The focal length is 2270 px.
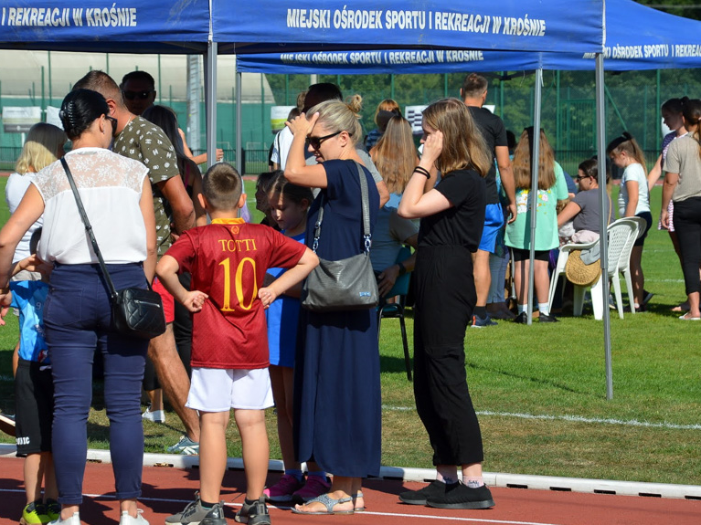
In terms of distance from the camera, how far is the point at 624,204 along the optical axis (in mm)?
26503

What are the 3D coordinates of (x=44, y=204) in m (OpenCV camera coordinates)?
(-1.28, -0.24, 9.47)

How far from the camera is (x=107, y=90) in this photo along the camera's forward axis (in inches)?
501

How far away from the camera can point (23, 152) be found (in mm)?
11889

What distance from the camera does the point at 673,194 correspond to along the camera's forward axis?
2414 cm

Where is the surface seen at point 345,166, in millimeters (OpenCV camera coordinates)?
(-26, -449, 10617)

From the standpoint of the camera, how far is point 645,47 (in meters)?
23.1

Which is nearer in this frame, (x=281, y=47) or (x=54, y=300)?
(x=54, y=300)

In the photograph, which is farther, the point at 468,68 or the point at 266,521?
the point at 468,68

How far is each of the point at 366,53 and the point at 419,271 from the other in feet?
42.2

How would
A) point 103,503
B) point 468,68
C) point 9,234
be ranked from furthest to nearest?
point 468,68, point 103,503, point 9,234

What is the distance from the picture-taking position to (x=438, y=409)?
35.9 ft

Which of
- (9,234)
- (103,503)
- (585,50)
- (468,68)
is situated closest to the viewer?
(9,234)

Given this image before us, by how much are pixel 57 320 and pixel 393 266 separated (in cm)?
411

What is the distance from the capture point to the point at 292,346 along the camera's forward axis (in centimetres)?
1133

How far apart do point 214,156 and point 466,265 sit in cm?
313

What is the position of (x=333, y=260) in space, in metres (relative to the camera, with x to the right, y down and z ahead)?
(-0.08, -0.01, 10.67)

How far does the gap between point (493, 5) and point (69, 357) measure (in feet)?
18.6

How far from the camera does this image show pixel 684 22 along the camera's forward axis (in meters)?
24.1

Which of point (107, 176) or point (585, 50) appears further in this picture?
point (585, 50)

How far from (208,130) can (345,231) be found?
2958 millimetres

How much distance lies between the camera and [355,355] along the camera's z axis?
10.7 m

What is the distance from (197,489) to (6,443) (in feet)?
7.35
